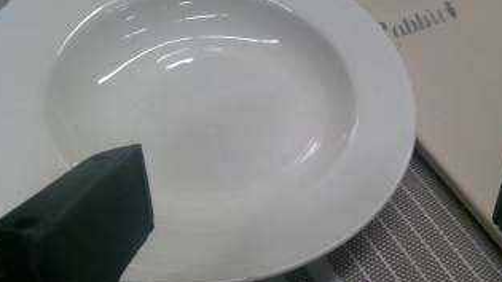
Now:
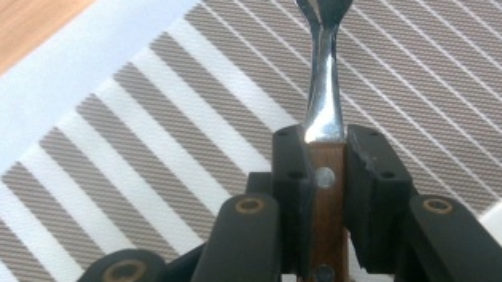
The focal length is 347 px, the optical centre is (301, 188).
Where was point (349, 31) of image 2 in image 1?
out of view
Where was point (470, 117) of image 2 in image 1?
out of view
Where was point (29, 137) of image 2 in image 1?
out of view
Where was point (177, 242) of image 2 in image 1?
out of view
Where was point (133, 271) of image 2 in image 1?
on the gripper
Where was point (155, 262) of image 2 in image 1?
on the gripper
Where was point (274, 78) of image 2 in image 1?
out of view
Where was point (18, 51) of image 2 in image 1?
out of view
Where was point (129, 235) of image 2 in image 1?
out of view
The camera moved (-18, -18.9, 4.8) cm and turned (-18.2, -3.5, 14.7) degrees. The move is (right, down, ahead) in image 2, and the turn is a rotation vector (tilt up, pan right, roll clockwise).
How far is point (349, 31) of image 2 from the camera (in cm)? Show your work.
Same point in image 1: out of view, so can't triangulate
Depth by eye: about 17.1 cm
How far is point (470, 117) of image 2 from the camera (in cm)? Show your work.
Same point in image 1: out of view, so can't triangulate
Depth by eye: about 16.3 cm
